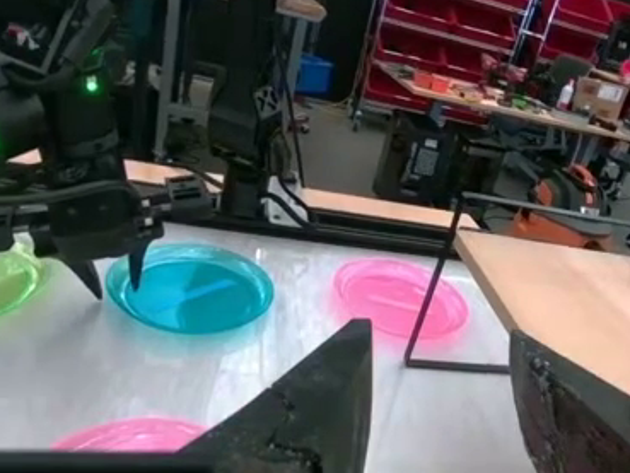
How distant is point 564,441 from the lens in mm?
75

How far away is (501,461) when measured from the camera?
0.427 meters

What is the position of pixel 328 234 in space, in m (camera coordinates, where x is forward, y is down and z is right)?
(0.713, -0.002, 0.020)

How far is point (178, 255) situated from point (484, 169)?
2.665 meters

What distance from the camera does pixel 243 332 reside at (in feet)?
1.705

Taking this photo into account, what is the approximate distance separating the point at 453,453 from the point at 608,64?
4.077 m

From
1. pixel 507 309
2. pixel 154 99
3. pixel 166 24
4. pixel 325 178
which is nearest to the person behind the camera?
pixel 507 309

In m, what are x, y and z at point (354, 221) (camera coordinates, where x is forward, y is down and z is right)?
(0.754, -0.021, 0.056)

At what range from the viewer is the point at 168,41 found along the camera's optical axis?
8.322 ft

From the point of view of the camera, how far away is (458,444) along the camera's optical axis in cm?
43.7

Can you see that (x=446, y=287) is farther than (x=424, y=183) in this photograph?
No

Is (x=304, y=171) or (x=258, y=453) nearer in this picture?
(x=258, y=453)

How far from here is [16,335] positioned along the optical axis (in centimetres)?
46.1

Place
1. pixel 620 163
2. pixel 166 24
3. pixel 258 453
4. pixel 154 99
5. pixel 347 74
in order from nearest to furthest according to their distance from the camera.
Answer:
pixel 258 453 → pixel 166 24 → pixel 154 99 → pixel 620 163 → pixel 347 74

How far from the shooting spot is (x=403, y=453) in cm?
42.0

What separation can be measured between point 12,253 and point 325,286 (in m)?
0.304

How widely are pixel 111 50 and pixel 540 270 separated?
1.155 feet

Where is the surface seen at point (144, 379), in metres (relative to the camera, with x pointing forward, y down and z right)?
(0.442, 0.111, -0.130)

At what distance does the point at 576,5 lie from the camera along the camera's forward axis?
145.27 inches

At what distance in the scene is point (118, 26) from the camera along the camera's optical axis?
0.387 metres

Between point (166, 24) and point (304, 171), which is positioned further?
point (304, 171)

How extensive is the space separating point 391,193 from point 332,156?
65.4cm

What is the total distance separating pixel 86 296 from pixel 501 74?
313.8 centimetres
